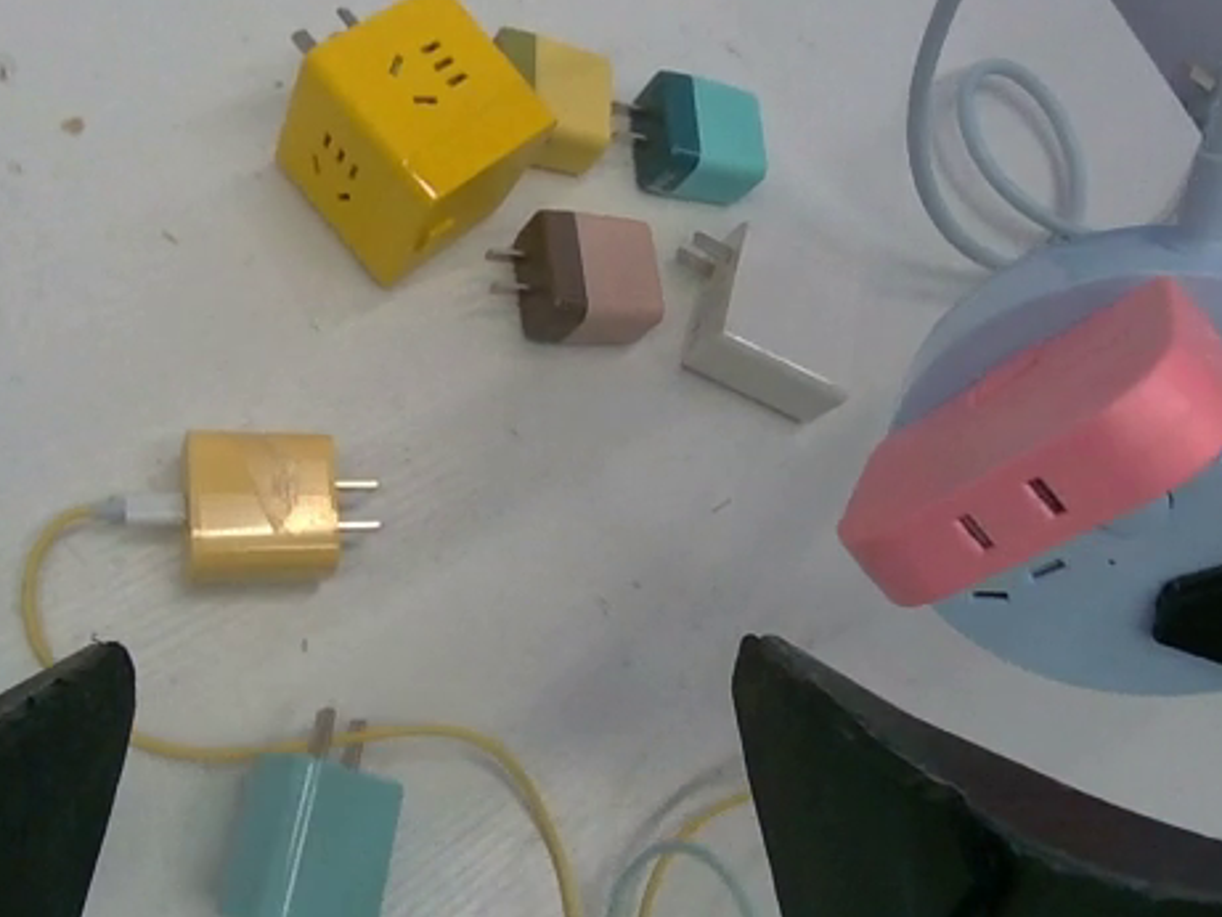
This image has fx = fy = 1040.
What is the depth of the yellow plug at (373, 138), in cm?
33.2
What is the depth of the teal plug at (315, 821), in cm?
27.9
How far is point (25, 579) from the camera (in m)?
0.287
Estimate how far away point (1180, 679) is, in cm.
22.2
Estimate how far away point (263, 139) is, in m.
0.351
